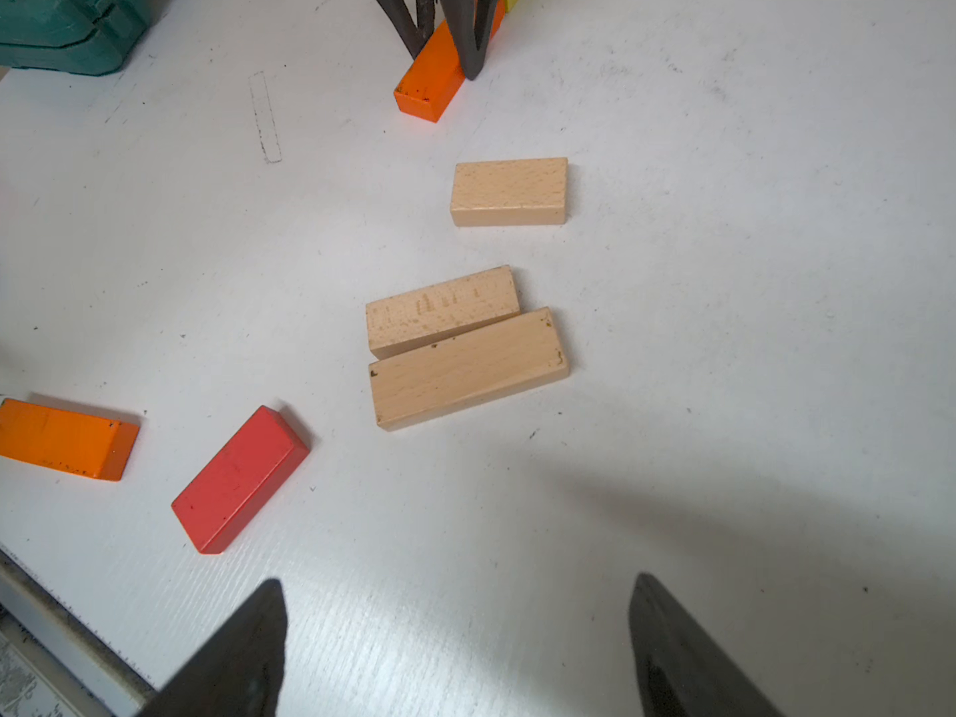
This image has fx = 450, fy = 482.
Lengthwise, the short beige plank near 500,360 comes in at around 9.0 cm.
The width of the short beige plank near 500,360 is 3.2 cm.
Looking through the camera, the orange block near 77,443 is about 24.2 cm away.
Looking through the camera, the short beige plank near 500,360 is about 20.6 cm away.
